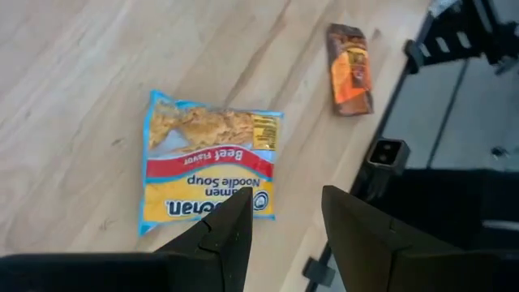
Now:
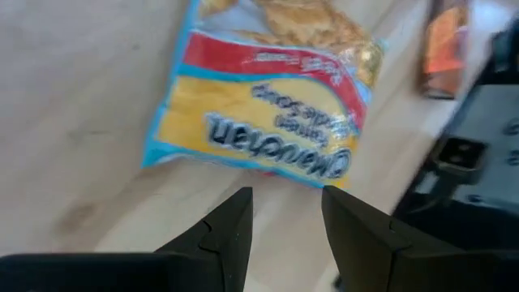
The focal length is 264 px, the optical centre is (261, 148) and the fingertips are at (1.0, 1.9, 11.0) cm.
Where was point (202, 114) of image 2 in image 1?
[163, 202]
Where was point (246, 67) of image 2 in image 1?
[180, 169]
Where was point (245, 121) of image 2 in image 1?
[188, 198]
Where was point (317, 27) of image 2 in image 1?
[218, 132]
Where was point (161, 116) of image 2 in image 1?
[142, 207]
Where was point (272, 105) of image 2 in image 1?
[201, 185]
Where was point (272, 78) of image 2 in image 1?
[196, 170]
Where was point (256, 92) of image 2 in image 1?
[190, 181]
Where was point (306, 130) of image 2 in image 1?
[228, 191]
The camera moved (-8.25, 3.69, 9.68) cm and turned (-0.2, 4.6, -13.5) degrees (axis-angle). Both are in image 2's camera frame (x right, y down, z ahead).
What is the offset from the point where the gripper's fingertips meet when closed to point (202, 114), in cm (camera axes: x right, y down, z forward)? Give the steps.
Match in image 1: (163, 202)
Lens distortion: small
Without the rotation = (163, 202) rotated by (0.2, -4.6, 13.5) degrees = (128, 175)
Disparity in x = 128 - 202 = -74 px
Pixels from centre = 128 - 261 = -133 px
Depth = (focal length * move right - pixels from centre * move ahead) / disparity = (264 * (-8.25) - (-133) * 9.68) / (-74) = (-2178 - (-1287.44)) / (-74) = -890.56 / (-74) = 12.0 cm
Right of the camera = (x - centre x) * depth / focal length = (202 - 261) * 12.0 / 264 = -2.7 cm
Down from the camera = (y - centre y) * depth / focal length = (114 - 148) * 12.0 / 264 = -1.5 cm
Offset = (right, down, depth) - fingertips = (-2.7, -1.5, 12.0) - (1.0, 1.9, 11.0) = (-3.7, -3.4, 1.0) cm
Would closing now pinch that exact spot? no
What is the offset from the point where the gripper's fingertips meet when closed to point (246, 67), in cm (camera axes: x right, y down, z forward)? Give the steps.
Match in image 1: (180, 169)
Lens distortion: small
Without the rotation = (180, 169) rotated by (0.2, -4.6, 13.5) degrees = (154, 146)
Disparity in x = 154 - 246 = -92 px
Pixels from centre = 154 - 261 = -107 px
Depth = (focal length * move right - pixels from centre * move ahead) / disparity = (264 * (-8.25) - (-107) * 9.68) / (-92) = (-2178 - (-1035.76)) / (-92) = -1142.24 / (-92) = 12.4 cm
Right of the camera = (x - centre x) * depth / focal length = (246 - 261) * 12.4 / 264 = -0.7 cm
Down from the camera = (y - centre y) * depth / focal length = (67 - 148) * 12.4 / 264 = -3.8 cm
Offset = (right, down, depth) - fingertips = (-0.7, -3.8, 12.4) - (1.0, 1.9, 11.0) = (-1.7, -5.7, 1.4) cm
Would closing now pinch that exact spot? no
